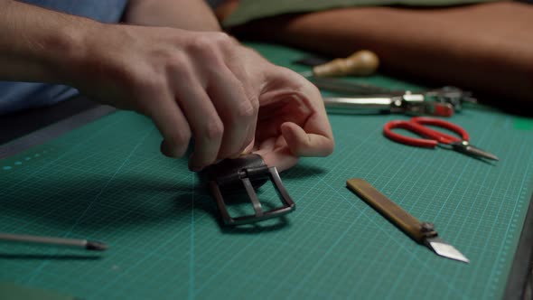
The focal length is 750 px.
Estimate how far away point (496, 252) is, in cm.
43.0
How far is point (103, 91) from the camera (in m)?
0.42
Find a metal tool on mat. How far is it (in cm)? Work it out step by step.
Location: (379, 91)
Edge pixels: (309, 79), (475, 100)
Apparent span = √((475 − 309)² + (100 − 79)²) = 167 px
Real span ≈ 15.0 cm
Depth = focal length × real span / apparent span = 750 × 15.0 / 167 = 67.4 cm
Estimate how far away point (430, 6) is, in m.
0.80
